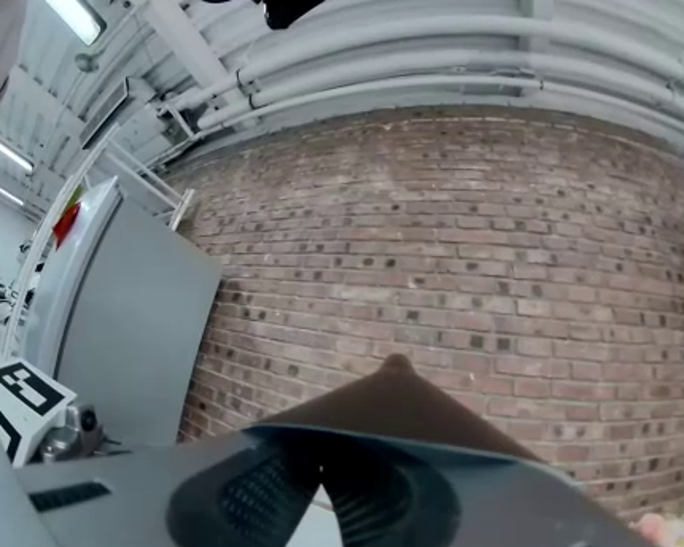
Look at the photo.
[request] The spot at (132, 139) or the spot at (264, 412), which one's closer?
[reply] The spot at (264, 412)
